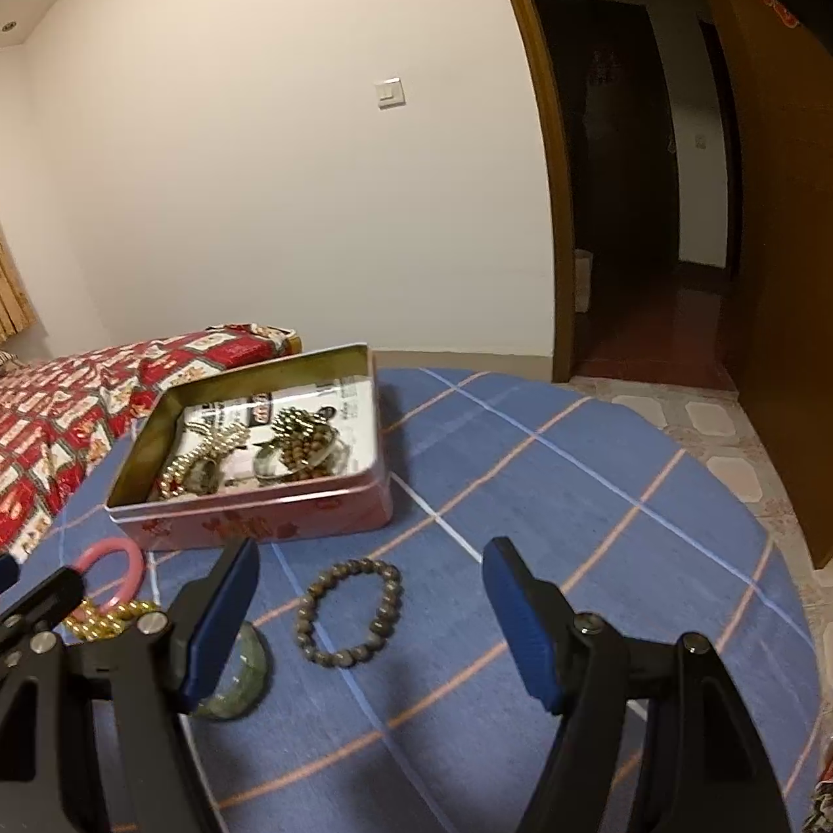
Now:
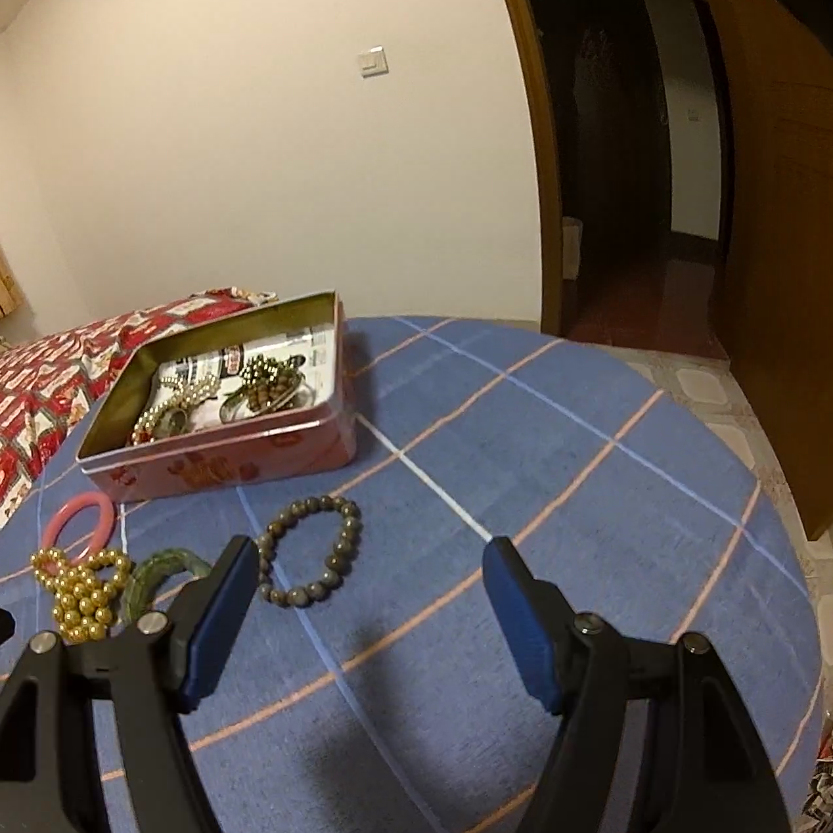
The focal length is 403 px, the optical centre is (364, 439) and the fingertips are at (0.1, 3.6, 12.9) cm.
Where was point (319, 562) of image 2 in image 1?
[362, 625]
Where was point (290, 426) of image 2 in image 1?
[331, 491]
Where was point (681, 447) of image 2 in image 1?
[701, 509]
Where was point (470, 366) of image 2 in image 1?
[501, 425]
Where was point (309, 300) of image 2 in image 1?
[341, 352]
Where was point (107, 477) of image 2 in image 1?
[137, 527]
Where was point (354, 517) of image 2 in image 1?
[395, 581]
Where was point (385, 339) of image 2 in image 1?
[415, 394]
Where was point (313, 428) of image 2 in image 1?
[355, 494]
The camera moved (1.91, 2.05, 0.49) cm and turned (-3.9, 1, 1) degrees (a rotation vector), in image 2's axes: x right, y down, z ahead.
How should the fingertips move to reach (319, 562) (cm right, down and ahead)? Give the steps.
In image 1: (362, 625)
Lens distortion: small
With the camera's turn undone = (362, 625) rotated by (3.9, -1, -1) degrees = (358, 593)
Shift in x = 358 − 319 = 39 px
Pixels from centre = 358 − 364 = -6 px
Depth = (focal length × move right − pixels from centre × move ahead) / shift = (403 × 1.91 − (-6) × 0.49) / 39 = (769.73 − (-2.94)) / 39 = 772.67 / 39 = 19.8 cm
Right of the camera ≈ -2.3 cm
Down from the camera ≈ 6.3 cm
Offset = (right, down, depth) − fingertips = (-2.3, 6.3, 19.8) − (0.1, 3.6, 12.9) = (-2.4, 2.7, 6.9) cm
Between the fingers? no
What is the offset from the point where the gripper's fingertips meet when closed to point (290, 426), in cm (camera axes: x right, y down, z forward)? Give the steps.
In image 1: (331, 491)
Lens distortion: small
With the camera's turn undone = (331, 491) rotated by (3.9, -1, -1) degrees = (325, 464)
Shift in y = 464 − 426 = 38 px
Pixels from centre = 464 − 439 = 25 px
Depth = (focal length × move down − pixels from centre × move ahead) / shift = (403 × 2.05 − 25 × 0.49) / 38 = (826.15 − 12.25) / 38 = 813.9 / 38 = 21.4 cm
Right of the camera = (x − centre x) × depth / focal length = (290 − 364) × 21.4 / 403 = -3.9 cm
Down from the camera = (y − centre y) × depth / focal length = (426 − 439) × 21.4 / 403 = -0.7 cm
Offset = (right, down, depth) − fingertips = (-3.9, -0.7, 21.4) − (0.1, 3.6, 12.9) = (-4.0, -4.3, 8.5) cm
Between the fingers? no
